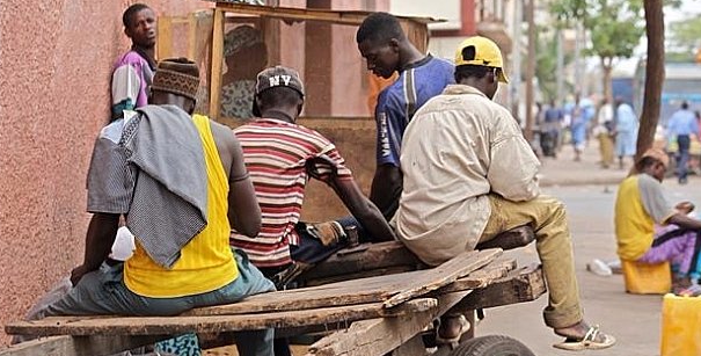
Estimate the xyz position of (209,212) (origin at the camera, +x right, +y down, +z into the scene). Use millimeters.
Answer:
(-509, 125, 5059)

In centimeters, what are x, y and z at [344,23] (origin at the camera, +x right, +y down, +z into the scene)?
(-4, -94, 858)

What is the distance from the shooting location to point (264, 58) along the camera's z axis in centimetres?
843

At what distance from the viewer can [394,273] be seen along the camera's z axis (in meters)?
6.42

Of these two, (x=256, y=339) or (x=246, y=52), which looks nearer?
(x=256, y=339)

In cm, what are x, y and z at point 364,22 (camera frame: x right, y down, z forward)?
(7, -79, 712)

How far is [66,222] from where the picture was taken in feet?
21.1

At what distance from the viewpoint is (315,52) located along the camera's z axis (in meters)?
8.63

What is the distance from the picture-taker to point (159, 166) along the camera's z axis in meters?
4.95

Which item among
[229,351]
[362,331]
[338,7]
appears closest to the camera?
[362,331]

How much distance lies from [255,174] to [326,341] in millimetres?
1370

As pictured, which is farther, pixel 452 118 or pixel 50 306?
pixel 452 118

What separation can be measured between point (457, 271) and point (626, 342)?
426 cm

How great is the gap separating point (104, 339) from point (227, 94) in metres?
3.46

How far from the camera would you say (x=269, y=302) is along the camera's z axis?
5074 millimetres

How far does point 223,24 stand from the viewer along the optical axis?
26.4 feet

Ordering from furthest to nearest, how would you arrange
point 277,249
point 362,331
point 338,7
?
point 338,7
point 277,249
point 362,331

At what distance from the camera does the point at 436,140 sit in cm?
637

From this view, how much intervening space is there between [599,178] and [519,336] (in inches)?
802

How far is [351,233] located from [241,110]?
7.05 ft

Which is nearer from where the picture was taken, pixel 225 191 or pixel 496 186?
pixel 225 191

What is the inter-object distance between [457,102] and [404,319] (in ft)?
4.56

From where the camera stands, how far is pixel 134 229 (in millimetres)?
4931
